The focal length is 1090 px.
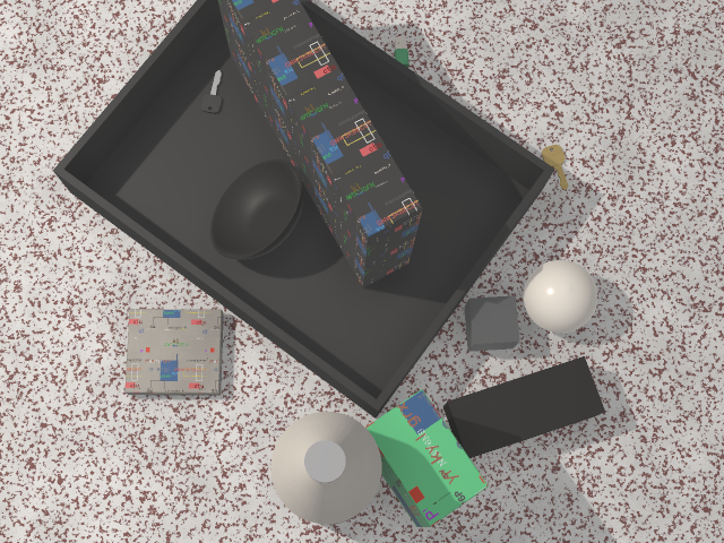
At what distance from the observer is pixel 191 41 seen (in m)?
1.157

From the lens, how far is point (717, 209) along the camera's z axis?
1.160 metres

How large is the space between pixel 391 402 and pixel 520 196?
10.18 inches

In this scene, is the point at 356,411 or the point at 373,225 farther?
the point at 356,411

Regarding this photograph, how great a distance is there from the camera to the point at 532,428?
41.50 inches

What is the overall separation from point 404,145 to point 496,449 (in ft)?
1.098

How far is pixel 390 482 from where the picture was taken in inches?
40.73

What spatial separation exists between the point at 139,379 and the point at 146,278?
110mm

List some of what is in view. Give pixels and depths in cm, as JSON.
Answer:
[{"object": "plug", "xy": [401, 50], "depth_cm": 118.2}, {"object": "ball", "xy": [560, 296], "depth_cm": 106.1}, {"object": "box", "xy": [325, 134], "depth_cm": 95.1}, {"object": "block", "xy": [491, 324], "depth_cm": 108.0}]

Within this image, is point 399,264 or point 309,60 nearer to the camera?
point 309,60

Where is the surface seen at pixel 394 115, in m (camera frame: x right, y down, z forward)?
(0.035, -0.168, 1.175)

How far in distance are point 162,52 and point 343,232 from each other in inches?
10.54

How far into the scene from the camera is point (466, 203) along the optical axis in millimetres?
1154

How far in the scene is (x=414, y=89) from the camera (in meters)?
1.127

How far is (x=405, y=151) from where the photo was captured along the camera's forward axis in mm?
1166

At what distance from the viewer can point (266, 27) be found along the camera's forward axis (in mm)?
973

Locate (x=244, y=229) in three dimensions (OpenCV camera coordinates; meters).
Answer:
(-0.122, -0.044, 1.137)
